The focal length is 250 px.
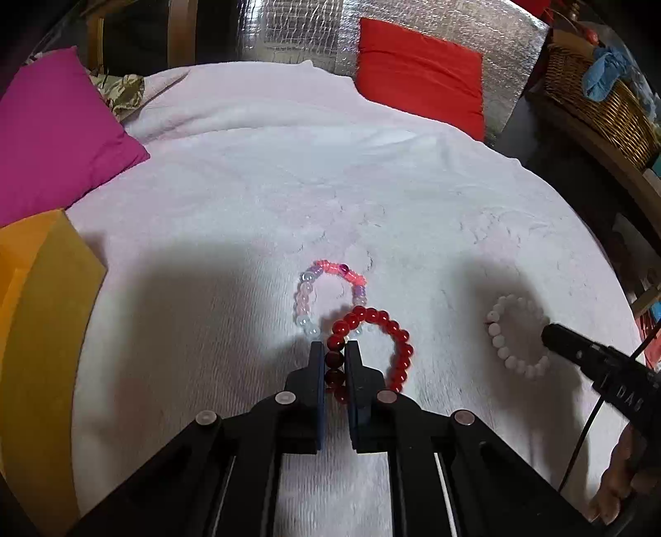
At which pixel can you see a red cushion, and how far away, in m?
(417, 79), 0.473 m

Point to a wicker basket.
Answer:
(617, 118)

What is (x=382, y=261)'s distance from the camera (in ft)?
0.576

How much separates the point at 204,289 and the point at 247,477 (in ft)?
0.389

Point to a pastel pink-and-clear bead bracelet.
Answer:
(308,289)

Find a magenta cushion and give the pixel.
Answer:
(54,132)

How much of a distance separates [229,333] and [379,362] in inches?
3.27

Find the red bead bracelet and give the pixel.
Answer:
(397, 335)

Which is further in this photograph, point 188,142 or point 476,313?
point 188,142

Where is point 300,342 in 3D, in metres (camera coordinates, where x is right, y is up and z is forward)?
(-0.016, -0.032, 0.133)

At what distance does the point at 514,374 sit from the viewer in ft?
0.464

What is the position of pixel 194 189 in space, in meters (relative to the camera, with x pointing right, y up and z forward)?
(-0.122, 0.084, 0.194)

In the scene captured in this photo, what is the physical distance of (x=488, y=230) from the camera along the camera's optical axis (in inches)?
9.27

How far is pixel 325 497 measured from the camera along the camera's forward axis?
0.089 m

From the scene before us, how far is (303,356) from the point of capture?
0.423 ft

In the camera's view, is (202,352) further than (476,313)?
No

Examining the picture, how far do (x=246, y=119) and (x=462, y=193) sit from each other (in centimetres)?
31.4

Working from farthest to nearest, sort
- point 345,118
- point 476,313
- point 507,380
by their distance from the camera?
point 345,118, point 476,313, point 507,380

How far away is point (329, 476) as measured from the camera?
0.313ft

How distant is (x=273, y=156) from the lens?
0.795 feet

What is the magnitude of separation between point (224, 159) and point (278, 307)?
0.626 ft

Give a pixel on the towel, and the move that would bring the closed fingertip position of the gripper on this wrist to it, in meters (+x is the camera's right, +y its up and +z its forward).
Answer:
(331, 186), offset (0.001, 0.123, 0.089)

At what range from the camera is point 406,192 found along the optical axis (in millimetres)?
235
